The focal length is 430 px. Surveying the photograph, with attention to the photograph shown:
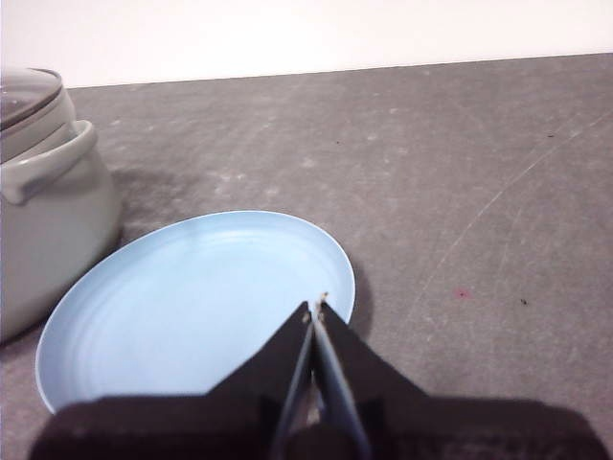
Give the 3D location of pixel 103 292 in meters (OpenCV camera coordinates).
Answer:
(-0.153, 0.046, 0.316)

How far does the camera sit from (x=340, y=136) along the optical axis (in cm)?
51.6

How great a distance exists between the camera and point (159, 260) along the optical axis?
0.344 metres

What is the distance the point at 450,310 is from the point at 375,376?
207mm

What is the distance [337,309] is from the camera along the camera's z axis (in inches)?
10.95

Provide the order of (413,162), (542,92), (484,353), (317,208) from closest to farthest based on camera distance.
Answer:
1. (484,353)
2. (317,208)
3. (413,162)
4. (542,92)

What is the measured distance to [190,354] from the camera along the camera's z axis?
27.3cm

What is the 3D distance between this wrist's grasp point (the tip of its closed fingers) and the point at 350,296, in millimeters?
136

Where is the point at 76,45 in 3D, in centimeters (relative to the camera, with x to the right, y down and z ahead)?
(-44.8, -34.6, 81.7)

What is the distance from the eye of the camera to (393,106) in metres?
0.571

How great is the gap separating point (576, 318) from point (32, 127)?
1.158 ft

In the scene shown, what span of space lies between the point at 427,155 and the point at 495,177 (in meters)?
0.077

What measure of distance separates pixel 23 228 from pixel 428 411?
0.950ft

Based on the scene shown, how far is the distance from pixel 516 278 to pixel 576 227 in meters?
0.077

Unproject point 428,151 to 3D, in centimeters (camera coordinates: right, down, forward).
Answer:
(12.0, -8.1, 45.3)

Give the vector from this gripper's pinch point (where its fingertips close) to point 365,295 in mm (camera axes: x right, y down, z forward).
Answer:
(36, 20, 165)

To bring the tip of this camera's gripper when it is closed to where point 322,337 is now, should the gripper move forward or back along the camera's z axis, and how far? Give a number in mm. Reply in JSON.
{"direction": "back", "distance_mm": 30}

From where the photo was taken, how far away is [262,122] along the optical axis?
587 millimetres

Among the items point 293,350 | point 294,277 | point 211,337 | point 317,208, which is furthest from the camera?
point 317,208

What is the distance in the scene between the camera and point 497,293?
284 mm

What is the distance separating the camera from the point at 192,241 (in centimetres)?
35.5

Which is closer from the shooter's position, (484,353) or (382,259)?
(484,353)

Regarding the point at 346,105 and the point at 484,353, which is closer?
the point at 484,353

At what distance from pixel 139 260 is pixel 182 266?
0.033 metres

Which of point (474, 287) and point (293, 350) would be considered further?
point (474, 287)

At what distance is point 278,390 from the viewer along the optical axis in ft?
0.262

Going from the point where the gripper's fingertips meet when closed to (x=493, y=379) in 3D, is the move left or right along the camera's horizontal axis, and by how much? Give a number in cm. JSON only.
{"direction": "right", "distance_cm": 9.7}
